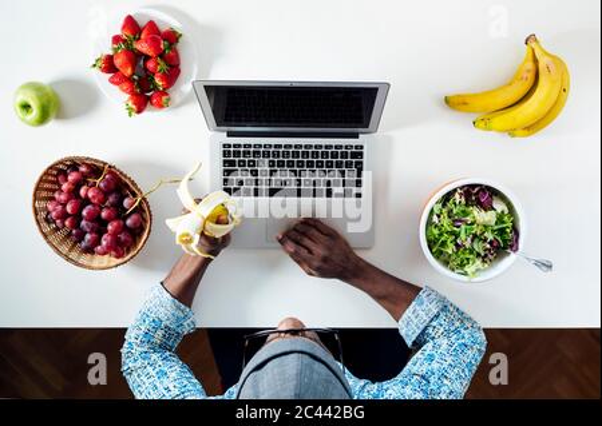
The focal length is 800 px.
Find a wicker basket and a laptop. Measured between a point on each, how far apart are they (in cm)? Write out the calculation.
Wicker basket: pixel (63, 234), depth ≈ 149.5 cm
Laptop: pixel (293, 154), depth ≈ 152.4 cm
Difference in the image plane ≈ 45.6 cm
Depth difference = 152.4 - 149.5 = 2.9 cm
Straight-line distance = √(difference in the image plane² + depth difference²) = √(45.6² + 2.9²) = 45.7 cm
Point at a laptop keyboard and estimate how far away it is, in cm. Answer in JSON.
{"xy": [293, 170], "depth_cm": 152.8}
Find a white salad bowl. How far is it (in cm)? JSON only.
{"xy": [500, 257], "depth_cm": 149.1}
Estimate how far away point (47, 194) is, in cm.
147.9
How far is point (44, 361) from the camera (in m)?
1.820
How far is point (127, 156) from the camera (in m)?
1.543
